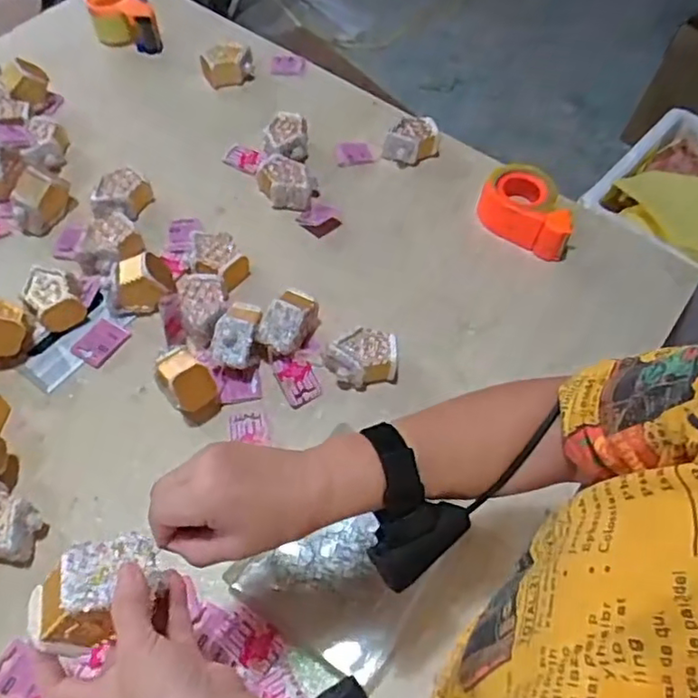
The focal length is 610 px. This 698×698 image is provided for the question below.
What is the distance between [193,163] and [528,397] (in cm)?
69.6

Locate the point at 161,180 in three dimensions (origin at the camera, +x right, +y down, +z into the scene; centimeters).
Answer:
(-27.6, -24.8, 90.3)

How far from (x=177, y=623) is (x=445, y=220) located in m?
0.667

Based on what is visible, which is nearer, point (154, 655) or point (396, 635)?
point (154, 655)

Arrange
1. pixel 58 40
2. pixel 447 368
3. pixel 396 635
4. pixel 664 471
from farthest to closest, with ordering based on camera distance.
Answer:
pixel 58 40 → pixel 447 368 → pixel 396 635 → pixel 664 471

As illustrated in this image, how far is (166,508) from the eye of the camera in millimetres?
375

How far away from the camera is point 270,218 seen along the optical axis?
2.909 feet

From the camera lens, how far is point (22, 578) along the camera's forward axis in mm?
629

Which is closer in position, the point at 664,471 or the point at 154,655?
the point at 664,471

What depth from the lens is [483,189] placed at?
893 mm

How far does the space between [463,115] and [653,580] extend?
2.141 m

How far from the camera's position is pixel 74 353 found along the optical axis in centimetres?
75.3

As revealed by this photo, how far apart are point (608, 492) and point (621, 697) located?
4.12 inches

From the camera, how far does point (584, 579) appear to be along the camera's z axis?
31.6cm

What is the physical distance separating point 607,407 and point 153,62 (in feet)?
3.253

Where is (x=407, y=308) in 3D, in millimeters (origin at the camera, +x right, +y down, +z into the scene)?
(78, -54, 819)

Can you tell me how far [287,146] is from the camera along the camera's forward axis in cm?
90.4

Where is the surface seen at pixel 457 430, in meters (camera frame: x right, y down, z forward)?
(0.078, 0.059, 0.442)

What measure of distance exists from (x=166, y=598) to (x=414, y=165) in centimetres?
73.7

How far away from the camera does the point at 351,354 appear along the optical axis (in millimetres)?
737

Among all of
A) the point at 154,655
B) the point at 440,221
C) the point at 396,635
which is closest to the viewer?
the point at 154,655

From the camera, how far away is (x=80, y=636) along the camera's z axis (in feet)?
1.321

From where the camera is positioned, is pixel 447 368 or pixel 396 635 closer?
pixel 396 635
